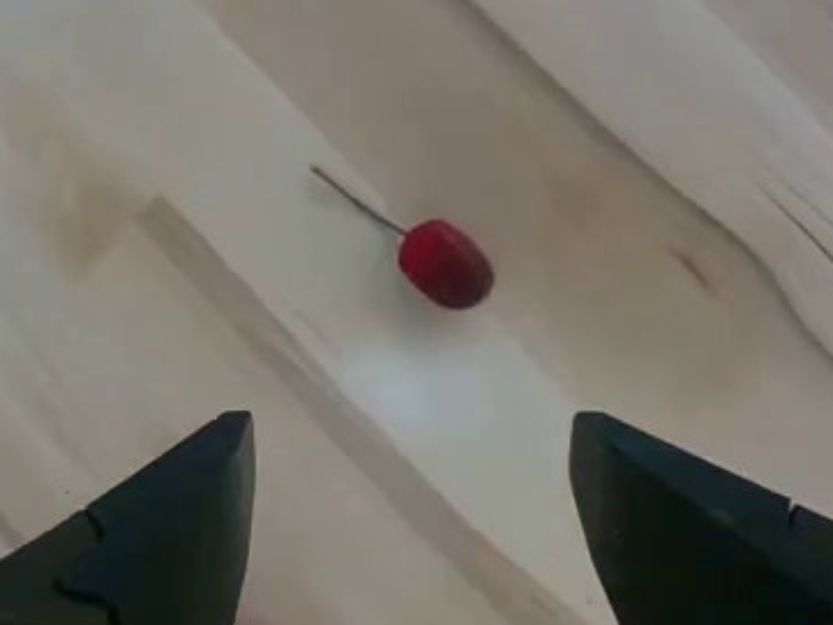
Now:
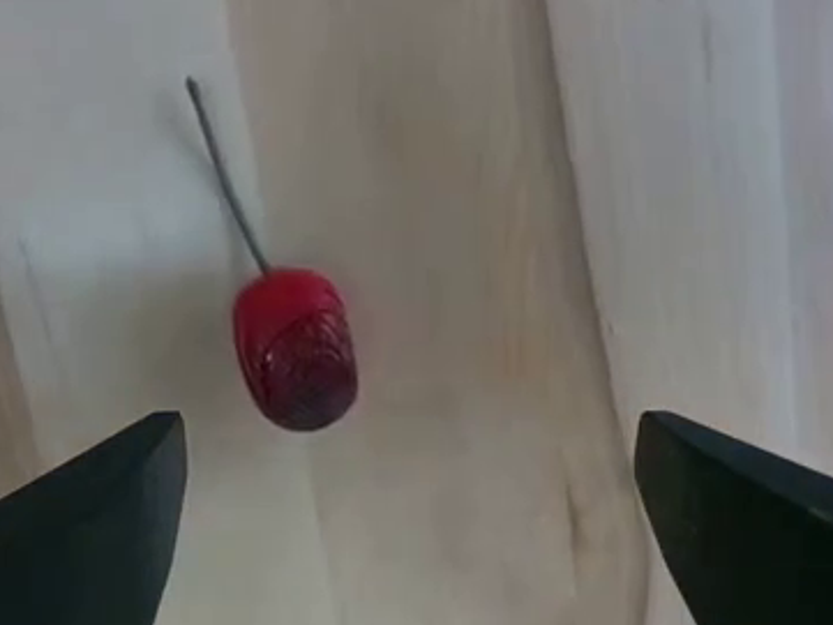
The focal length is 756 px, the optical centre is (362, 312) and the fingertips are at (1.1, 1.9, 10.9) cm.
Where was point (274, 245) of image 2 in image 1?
[399, 216]
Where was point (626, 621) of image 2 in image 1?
[775, 306]
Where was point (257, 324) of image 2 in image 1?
[413, 262]
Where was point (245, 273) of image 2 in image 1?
[396, 242]
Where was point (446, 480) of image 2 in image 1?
[590, 290]
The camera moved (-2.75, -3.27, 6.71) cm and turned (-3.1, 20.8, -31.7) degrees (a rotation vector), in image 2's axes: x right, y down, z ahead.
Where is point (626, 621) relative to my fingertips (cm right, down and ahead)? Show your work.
In image 1: (775, 306)
Lens distortion: small
Corrected for the turn = (775, 306) rotated by (3.1, -20.8, 31.7) degrees = (438, 394)
Shift in y = 394 - 621 = -227 px
Pixels from centre = 394 - 312 = 82 px
Depth = (focal length * move down - pixels from centre * move ahead) / shift = (756 * (-3.27) - 82 * 6.71) / (-227) = (-2472.12 - 550.22) / (-227) = -3022.34 / (-227) = 13.3 cm
Right of the camera = (x - centre x) * depth / focal length = (626 - 362) * 13.3 / 756 = 4.6 cm
Down from the camera = (y - centre y) * depth / focal length = (621 - 312) * 13.3 / 756 = 5.4 cm
Offset = (right, down, depth) - fingertips = (4.6, 5.4, 13.3) - (1.1, 1.9, 10.9) = (3.5, 3.5, 2.4) cm
If I closed now, would that point be between the fingertips? no
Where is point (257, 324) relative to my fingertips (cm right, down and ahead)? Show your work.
In image 1: (413, 262)
Lens distortion: small
Corrected for the turn = (413, 262) rotated by (3.1, -20.8, 31.7) degrees = (178, 179)
Shift in y = 179 - 324 = -145 px
Pixels from centre = 179 - 312 = -133 px
Depth = (focal length * move down - pixels from centre * move ahead) / shift = (756 * (-3.27) - (-133) * 6.71) / (-145) = (-2472.12 - (-892.43)) / (-145) = -1579.69 / (-145) = 10.9 cm
Right of the camera = (x - centre x) * depth / focal length = (257 - 362) * 10.9 / 756 = -1.5 cm
Down from the camera = (y - centre y) * depth / focal length = (324 - 312) * 10.9 / 756 = 0.2 cm
Offset = (right, down, depth) - fingertips = (-1.5, 0.2, 10.9) - (1.1, 1.9, 10.9) = (-2.6, -1.7, 0.0) cm
If I closed now, would that point be between the fingertips? maybe
